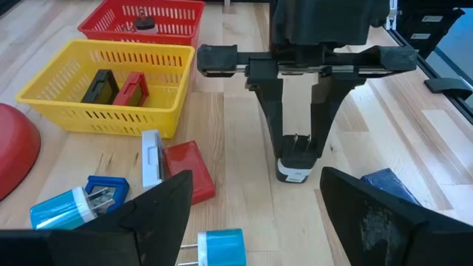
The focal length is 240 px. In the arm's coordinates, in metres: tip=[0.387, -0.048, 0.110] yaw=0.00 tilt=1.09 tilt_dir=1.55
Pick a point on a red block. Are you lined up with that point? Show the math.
Red block: at (182, 156)
Where the gripper would land if it went straight down: (248, 244)
Offset right in the image ≈ -0.062 m
Offset up in the image ≈ 0.085 m
Image right, in the arm's axes = (cos(yaw), sin(yaw)) = (cos(0.00), sin(0.00)) = (1.000, 0.000)
Image up, in the arm's axes = (-sin(yaw), cos(yaw)) = (0.000, 1.000)
Move = offset right * image right + offset up * image up = -0.062 * (1.000, 0.000) + 0.085 * (0.000, 1.000) = (-0.062, 0.085) m
New position = tip + move = (0.387, -0.048) + (-0.062, 0.085) = (0.325, 0.037) m
Length of the move = sqrt((-0.062)^2 + 0.085^2) = 0.105 m
Lined up (within 0.02 m)? 0.105 >= 0.02, so no
